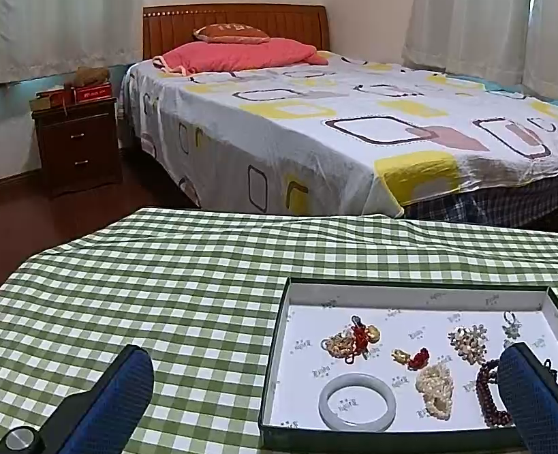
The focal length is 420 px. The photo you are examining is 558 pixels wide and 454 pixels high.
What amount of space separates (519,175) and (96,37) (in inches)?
87.50

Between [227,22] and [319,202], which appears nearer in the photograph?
[319,202]

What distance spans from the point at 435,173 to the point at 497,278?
0.311 m

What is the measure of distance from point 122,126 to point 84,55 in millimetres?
514

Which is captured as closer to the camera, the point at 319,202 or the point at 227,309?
the point at 227,309

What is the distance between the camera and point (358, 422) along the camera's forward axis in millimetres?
332

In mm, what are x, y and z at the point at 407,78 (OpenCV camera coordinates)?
(602, -713, 1853)

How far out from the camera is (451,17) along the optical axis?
74.49 inches

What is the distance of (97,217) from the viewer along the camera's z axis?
184.8 centimetres

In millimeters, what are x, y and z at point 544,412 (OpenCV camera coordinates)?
(59, 43, 75)

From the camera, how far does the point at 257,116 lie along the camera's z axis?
103.8 cm

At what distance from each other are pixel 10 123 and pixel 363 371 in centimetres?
244.2

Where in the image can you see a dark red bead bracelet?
(487, 392)

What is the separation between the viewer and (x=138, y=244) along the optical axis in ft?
2.023

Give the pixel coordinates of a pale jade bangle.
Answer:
(358, 403)

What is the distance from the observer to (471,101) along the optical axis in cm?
142.8

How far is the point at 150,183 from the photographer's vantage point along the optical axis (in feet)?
7.205

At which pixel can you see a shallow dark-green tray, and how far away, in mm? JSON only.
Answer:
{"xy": [395, 294], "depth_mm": 468}

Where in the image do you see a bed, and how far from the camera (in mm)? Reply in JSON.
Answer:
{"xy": [361, 127], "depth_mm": 954}

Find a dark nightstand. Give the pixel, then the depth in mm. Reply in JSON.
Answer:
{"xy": [78, 147], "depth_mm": 2003}

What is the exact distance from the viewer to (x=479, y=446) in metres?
0.286
